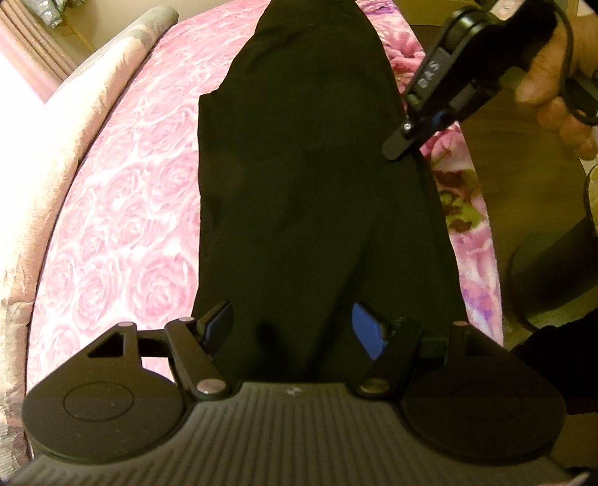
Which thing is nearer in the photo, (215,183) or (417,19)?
(215,183)

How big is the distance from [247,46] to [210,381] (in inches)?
20.36

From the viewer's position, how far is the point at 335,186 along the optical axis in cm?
24.0

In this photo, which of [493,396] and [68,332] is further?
[68,332]

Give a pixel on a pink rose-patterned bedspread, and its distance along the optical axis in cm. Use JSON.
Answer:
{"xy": [123, 224], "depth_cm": 36.9}

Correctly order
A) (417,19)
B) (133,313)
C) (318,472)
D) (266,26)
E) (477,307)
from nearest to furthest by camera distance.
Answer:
1. (318,472)
2. (477,307)
3. (133,313)
4. (266,26)
5. (417,19)

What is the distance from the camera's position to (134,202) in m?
0.380

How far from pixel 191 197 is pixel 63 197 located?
18.92 inches

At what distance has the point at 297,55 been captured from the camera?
35.5 centimetres

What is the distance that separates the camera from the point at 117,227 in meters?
0.374

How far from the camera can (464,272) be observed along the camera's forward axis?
197 mm

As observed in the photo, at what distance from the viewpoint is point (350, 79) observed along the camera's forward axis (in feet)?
1.001

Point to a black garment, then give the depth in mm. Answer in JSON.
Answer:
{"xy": [299, 179], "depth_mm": 249}

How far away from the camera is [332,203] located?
0.234 m

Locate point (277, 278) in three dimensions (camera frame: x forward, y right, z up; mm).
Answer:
(226, -14, -25)

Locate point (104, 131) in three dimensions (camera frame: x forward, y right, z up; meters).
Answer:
(0.580, -0.499, 0.303)

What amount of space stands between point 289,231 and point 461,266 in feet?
0.475

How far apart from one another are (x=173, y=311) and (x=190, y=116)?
32.3 cm

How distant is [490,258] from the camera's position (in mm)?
194
